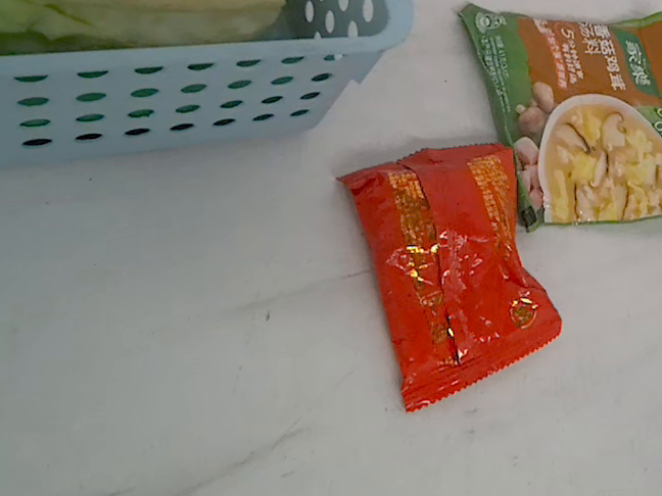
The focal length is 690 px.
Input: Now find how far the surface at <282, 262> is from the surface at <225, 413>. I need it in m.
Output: Approx. 0.057 m.
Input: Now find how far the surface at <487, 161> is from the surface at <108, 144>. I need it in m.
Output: Approx. 0.157 m.
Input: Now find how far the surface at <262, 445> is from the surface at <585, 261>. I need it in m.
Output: Approx. 0.178 m.
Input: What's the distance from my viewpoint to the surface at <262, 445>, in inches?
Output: Approx. 10.8 in.
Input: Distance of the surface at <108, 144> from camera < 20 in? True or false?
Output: True.
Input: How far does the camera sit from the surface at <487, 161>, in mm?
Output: Approx. 314 mm.
